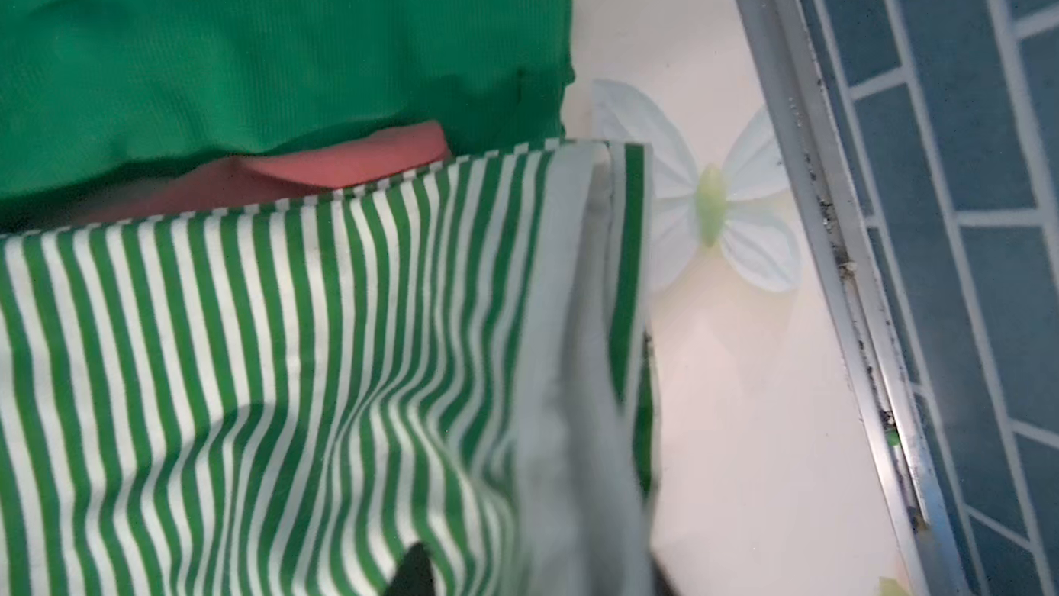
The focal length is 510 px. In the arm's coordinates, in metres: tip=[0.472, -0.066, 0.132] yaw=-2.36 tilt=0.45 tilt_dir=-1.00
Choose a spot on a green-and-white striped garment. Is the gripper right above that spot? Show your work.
Green-and-white striped garment: at (133, 438)
Spot straight below the gripper: (497, 405)
Error right in the picture ≈ -0.122 m
Error up in the picture ≈ -0.006 m
Picture right, in the arm's axes = (cos(yaw), sin(yaw)) = (cos(-2.36), sin(-2.36)) = (-0.710, -0.704)
Picture up, in the arm's axes = (-sin(yaw), cos(yaw)) = (0.704, -0.710)
Move = error right · picture right + error up · picture up = -0.122 · (-0.710, -0.704) + (-0.006) · (0.704, -0.710) = (0.082, 0.090) m
Goal = tip + move = (0.472, -0.066) + (0.082, 0.090) = (0.554, 0.024) m
Length of the move = √(0.082² + 0.090²) = 0.122 m
Lined up (within 0.02 m)? 0.122 ≥ 0.02, so no
